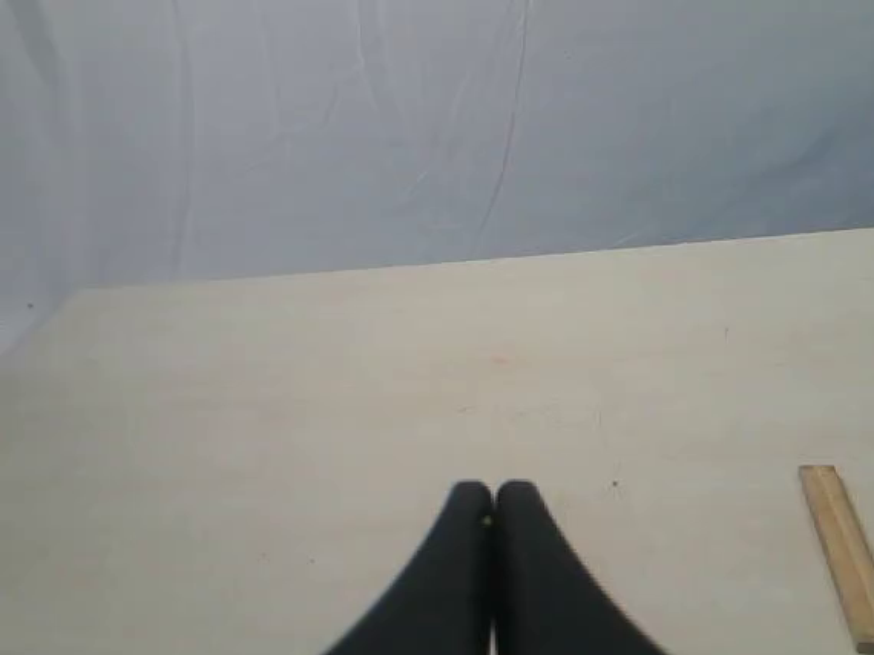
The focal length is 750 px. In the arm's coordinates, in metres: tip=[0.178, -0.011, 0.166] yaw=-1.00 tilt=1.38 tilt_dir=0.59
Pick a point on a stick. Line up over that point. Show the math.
Stick: pixel (851, 557)
Spot straight below the gripper: below the picture
Offset right in the picture ≈ 0.152 m
Offset up in the picture ≈ 0.165 m
Picture right, in the arm's axes = (cos(yaw), sin(yaw)) = (cos(-1.00), sin(-1.00)) = (0.540, -0.841)
Picture up, in the arm's axes = (-sin(yaw), cos(yaw)) = (0.841, 0.540)
Move = offset right × picture right + offset up × picture up = 0.152 × (0.540, -0.841) + 0.165 × (0.841, 0.540) = (0.221, -0.039) m
Goal = tip + move = (0.178, -0.011) + (0.221, -0.039) = (0.399, -0.050) m
Distance to move = √(0.221² + (-0.039)²) = 0.224 m
Lined up before moving (within 0.02 m)? 0.224 ≥ 0.02, so no
